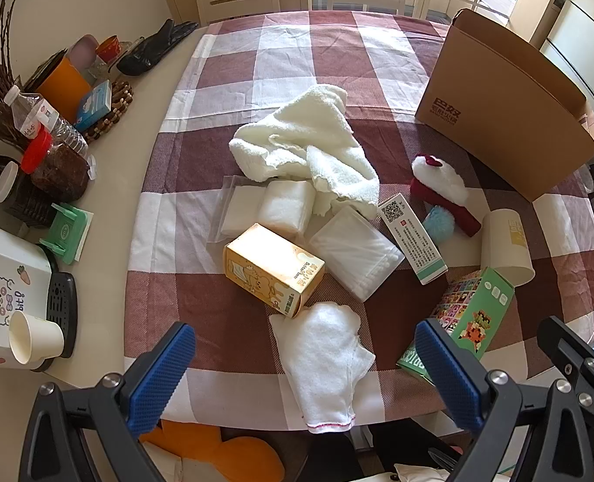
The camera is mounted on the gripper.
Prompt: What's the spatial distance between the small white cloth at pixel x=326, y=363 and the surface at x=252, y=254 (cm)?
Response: 11.9 centimeters

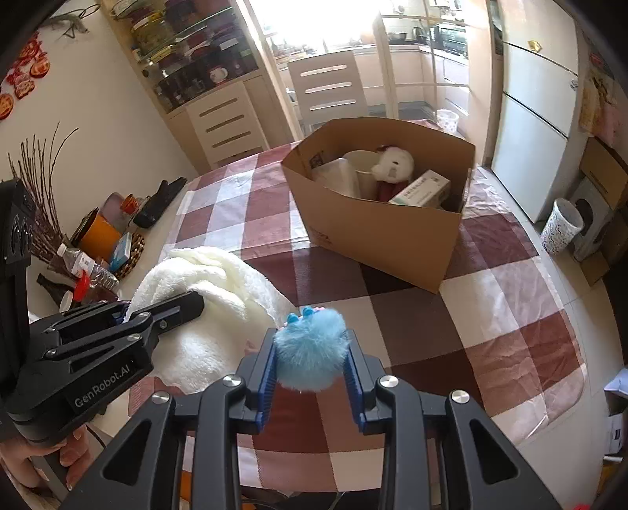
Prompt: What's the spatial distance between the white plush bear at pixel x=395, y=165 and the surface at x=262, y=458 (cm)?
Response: 44.2 centimeters

